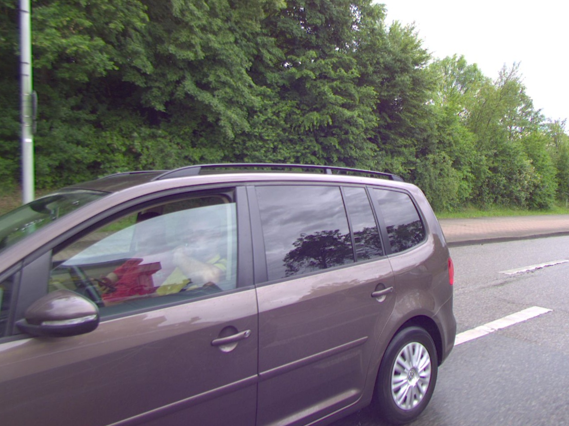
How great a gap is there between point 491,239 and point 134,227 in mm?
13265

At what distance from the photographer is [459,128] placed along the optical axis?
22759mm

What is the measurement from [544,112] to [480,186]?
1685 centimetres

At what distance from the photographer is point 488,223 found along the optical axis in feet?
57.4

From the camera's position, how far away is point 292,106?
17154 mm

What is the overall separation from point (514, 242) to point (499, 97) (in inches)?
674

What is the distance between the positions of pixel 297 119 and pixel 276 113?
0.86 metres

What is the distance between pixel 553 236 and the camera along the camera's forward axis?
14857mm

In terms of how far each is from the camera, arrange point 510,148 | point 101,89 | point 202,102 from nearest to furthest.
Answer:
point 202,102 < point 101,89 < point 510,148

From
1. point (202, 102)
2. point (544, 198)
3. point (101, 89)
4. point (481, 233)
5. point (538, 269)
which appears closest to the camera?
point (538, 269)

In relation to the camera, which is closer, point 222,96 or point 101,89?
point 222,96

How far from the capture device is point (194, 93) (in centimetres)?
1468

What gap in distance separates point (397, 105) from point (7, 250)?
20.0 meters

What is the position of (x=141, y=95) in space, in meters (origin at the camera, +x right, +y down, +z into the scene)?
(-4.62, -3.68, 14.85)

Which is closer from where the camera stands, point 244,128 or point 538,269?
point 538,269

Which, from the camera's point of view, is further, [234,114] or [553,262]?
[234,114]

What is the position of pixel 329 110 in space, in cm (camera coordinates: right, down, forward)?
(180, -387, 1727)

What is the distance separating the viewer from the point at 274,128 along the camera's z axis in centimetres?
1702

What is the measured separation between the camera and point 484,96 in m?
25.4

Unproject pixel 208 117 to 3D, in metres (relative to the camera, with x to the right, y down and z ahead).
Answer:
(-2.50, -3.08, 15.02)

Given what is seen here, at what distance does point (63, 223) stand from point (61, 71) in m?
10.1

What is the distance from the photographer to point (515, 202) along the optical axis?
2753 centimetres

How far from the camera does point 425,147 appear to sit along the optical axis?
23912 mm
